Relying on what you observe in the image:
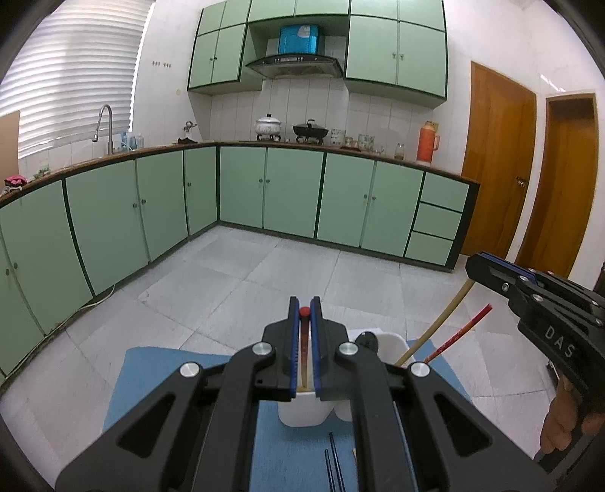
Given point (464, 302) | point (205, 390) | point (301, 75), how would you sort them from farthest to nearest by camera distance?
point (301, 75)
point (464, 302)
point (205, 390)

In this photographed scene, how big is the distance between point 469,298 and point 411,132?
1.508 m

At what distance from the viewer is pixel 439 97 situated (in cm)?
123.1

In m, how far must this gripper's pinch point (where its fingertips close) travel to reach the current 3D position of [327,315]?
1.107

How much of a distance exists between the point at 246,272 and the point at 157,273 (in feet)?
2.036

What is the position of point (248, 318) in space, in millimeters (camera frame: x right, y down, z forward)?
(-277, 348, 1100)

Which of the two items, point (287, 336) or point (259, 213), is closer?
point (287, 336)

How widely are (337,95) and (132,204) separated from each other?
1.922 meters

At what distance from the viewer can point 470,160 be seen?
1684 mm

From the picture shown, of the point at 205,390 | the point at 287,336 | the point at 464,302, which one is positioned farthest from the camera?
the point at 464,302

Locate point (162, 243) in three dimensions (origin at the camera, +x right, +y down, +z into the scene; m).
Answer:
(-0.995, -0.037, 1.420)

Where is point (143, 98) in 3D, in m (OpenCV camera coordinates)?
(-1.357, -1.271, 1.298)

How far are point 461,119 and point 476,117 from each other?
184 mm

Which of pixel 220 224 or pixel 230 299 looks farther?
pixel 220 224

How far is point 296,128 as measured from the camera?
1761 mm

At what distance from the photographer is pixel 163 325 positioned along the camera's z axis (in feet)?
3.121

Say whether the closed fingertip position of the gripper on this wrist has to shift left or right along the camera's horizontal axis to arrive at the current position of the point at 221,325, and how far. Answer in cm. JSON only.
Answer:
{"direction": "left", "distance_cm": 40.0}

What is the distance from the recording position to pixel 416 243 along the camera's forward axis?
165.6cm

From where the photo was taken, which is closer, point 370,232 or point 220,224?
point 370,232

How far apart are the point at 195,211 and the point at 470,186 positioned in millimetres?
2150

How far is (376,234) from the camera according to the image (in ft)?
5.672

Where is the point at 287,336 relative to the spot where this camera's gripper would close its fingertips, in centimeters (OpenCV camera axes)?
(-0.7, 0.2, -3.9)

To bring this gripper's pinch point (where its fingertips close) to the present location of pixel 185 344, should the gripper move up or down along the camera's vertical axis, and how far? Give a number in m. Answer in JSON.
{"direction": "down", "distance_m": 0.397}

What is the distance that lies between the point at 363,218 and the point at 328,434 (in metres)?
1.604

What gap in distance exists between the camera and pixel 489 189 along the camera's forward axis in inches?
67.49

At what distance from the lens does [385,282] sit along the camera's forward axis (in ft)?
4.926

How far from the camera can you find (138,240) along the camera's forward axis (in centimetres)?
119.7
